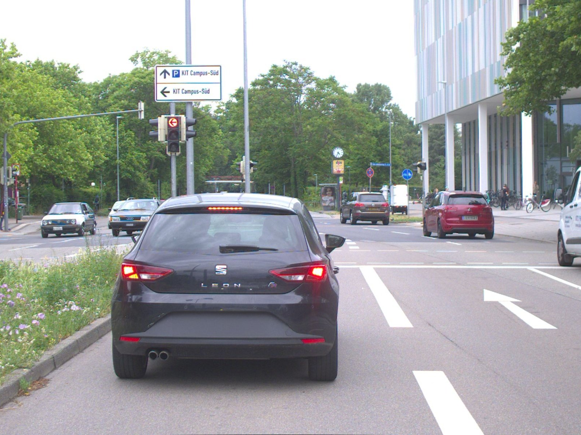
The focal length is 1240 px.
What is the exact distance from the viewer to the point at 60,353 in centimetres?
998

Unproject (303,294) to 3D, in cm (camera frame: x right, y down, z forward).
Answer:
(9, 53, 860)

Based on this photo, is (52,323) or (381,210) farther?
(381,210)

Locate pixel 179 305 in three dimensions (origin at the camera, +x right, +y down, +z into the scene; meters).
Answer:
(-0.77, 0.61, 8.71)

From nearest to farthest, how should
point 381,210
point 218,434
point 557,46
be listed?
point 218,434 → point 557,46 → point 381,210

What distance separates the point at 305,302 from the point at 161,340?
40.8 inches

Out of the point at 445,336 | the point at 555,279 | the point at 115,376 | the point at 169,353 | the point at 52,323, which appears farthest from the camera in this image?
the point at 555,279

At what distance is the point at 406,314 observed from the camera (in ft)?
49.1

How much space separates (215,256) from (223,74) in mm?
23997

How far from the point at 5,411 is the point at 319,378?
2330mm

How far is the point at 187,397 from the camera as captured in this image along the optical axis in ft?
29.5

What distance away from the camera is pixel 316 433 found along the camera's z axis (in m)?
7.86

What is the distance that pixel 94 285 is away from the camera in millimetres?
15349

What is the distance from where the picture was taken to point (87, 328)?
11.8 m

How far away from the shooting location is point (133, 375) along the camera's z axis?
356 inches

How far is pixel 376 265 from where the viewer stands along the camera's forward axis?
23595 mm

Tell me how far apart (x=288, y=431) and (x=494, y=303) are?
878 centimetres

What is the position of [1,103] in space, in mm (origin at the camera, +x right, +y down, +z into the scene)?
(-14797, -5816, 63547)

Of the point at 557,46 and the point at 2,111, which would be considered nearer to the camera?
the point at 557,46

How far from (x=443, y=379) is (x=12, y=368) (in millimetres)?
3399

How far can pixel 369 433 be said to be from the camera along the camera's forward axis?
7.86 meters

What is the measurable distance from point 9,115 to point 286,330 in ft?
189

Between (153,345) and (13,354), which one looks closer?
(153,345)
